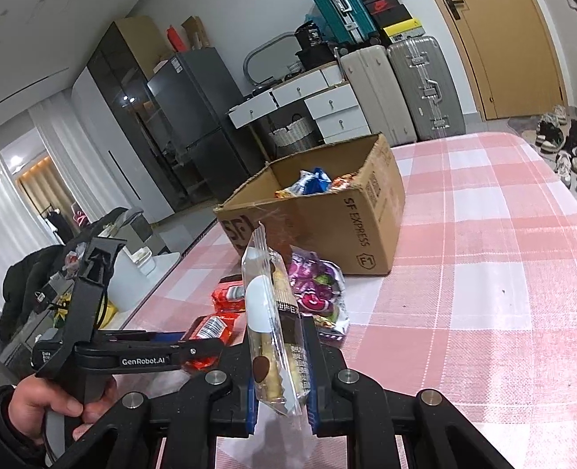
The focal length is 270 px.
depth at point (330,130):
2.14 metres.
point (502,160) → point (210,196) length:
3.28 metres.
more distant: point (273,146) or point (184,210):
Point (184,210).
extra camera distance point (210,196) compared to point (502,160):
2.97 metres.
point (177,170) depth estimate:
3.27 metres.
